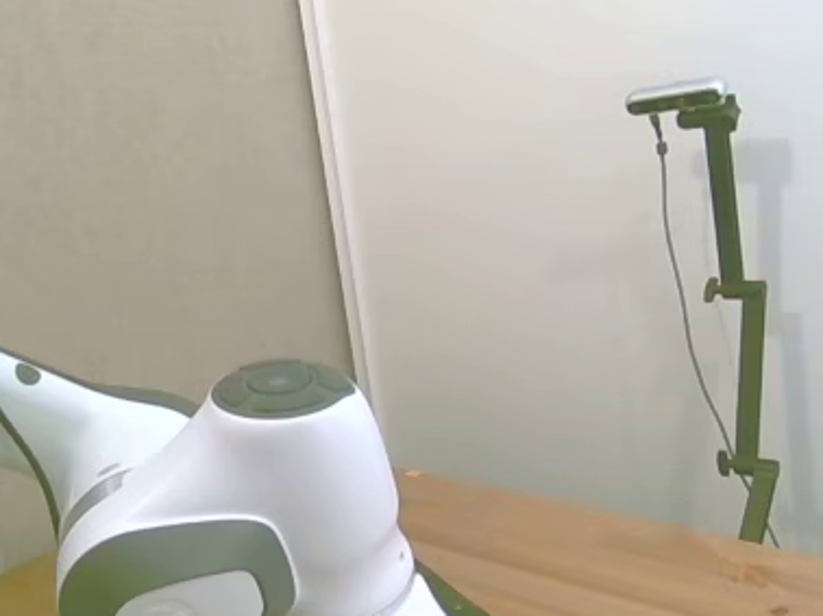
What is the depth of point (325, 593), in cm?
44.4
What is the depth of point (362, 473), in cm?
42.8
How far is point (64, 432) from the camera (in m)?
0.485
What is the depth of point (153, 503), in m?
0.406
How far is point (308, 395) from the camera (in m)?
0.416
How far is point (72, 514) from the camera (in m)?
0.434
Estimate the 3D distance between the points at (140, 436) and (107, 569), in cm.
9.8
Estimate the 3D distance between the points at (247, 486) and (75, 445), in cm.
13.7
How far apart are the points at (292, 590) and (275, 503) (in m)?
0.048
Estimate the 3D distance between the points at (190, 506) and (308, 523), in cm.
5.7
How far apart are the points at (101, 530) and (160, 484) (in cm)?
3.3
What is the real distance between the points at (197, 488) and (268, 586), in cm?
5.9
